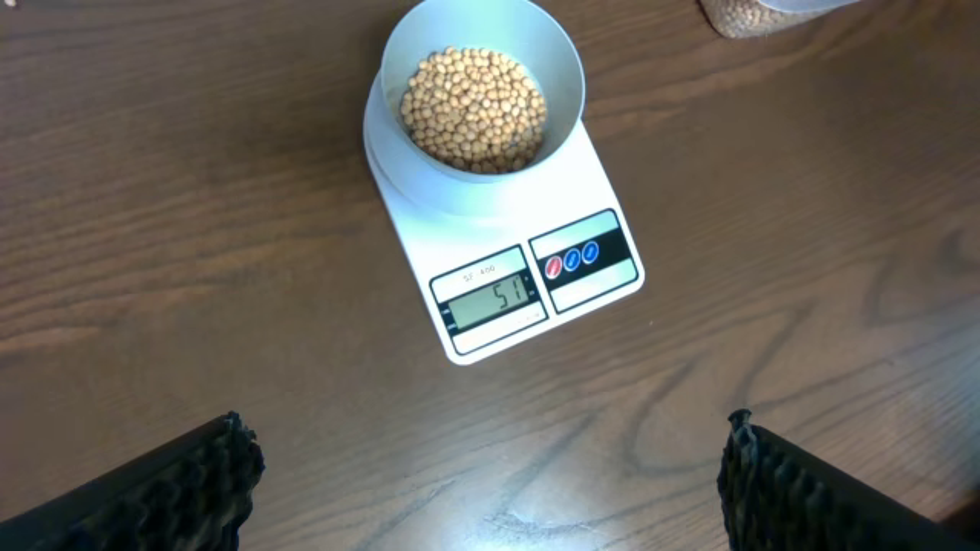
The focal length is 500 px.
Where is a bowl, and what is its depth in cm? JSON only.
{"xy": [509, 28], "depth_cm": 31.7}
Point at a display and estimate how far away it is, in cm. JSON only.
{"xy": [498, 297], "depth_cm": 33.7}
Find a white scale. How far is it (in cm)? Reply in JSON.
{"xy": [518, 245], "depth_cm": 34.0}
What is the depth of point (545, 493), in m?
0.34
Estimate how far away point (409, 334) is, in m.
0.34
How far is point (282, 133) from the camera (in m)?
0.35
